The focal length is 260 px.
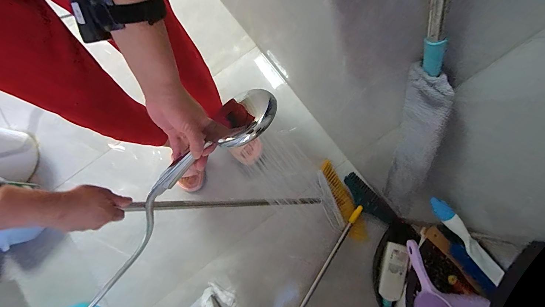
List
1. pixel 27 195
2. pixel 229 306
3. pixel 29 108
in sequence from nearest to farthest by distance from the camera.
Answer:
pixel 27 195
pixel 229 306
pixel 29 108

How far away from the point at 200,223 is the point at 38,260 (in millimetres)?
612

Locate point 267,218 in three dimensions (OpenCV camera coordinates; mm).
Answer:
(-18, 237, 954)

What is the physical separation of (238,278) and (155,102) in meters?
0.762

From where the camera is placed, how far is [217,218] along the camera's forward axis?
38.20 inches

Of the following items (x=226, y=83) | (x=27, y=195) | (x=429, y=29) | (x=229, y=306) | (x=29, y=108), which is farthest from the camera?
(x=29, y=108)

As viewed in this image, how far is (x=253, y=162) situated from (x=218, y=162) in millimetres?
130

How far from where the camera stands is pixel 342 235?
0.890 metres

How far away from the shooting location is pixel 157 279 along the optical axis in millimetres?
948

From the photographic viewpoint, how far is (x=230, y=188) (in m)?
0.962

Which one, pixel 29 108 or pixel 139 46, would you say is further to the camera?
pixel 29 108

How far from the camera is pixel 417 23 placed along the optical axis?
0.316 metres

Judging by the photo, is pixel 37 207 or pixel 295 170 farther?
pixel 295 170

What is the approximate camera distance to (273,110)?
0.401 metres

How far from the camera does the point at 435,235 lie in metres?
0.594

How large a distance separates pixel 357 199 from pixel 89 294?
1020 millimetres

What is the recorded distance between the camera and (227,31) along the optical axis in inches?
42.85

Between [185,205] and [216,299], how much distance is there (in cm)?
52.4

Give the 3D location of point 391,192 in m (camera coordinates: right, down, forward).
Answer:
(0.286, 0.093, 0.627)

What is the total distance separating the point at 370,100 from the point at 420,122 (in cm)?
14.3

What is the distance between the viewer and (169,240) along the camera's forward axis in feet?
3.164

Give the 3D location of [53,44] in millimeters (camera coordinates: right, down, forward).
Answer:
(-414, -205, 489)

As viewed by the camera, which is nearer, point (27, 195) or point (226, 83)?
point (27, 195)
